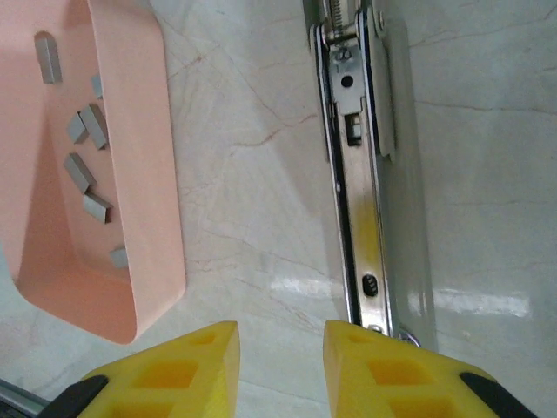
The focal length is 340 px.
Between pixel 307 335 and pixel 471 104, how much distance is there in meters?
0.129

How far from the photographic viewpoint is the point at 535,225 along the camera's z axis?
0.117m

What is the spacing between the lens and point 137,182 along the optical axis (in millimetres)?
163

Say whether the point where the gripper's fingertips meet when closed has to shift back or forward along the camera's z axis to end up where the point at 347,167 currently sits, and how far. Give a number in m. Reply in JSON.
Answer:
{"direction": "forward", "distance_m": 0.028}

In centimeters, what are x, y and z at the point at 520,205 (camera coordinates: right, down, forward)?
(8.6, -0.1, 11.8)

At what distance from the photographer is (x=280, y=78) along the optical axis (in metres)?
0.149

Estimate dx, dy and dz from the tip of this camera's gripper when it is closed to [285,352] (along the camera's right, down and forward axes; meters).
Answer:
(0.005, 0.043, 0.094)

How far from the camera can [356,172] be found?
0.391ft

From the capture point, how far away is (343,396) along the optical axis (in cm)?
6.8

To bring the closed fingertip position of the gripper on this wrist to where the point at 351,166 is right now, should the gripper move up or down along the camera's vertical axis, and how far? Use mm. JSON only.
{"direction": "up", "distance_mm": 50}

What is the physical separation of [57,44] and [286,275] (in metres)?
0.202

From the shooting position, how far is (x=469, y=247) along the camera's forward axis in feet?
0.425

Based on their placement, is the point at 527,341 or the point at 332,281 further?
the point at 332,281

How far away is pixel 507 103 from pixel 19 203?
0.279 m

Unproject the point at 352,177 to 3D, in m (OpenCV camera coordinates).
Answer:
(0.028, -0.012, 0.120)

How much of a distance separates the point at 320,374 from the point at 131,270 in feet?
0.363

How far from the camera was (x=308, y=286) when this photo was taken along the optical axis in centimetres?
17.0

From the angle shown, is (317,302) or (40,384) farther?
(40,384)

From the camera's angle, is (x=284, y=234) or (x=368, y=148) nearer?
(x=368, y=148)

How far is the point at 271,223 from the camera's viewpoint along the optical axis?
0.171 metres

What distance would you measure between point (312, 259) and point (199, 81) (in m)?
0.104

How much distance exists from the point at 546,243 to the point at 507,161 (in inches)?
1.24

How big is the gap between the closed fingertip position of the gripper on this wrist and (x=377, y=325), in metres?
0.051

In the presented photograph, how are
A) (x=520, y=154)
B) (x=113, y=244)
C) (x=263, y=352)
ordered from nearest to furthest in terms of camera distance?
(x=520, y=154), (x=263, y=352), (x=113, y=244)

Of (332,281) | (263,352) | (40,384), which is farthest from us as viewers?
(40,384)

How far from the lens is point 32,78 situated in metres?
0.228

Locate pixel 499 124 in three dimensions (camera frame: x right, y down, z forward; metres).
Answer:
(0.077, -0.029, 0.115)
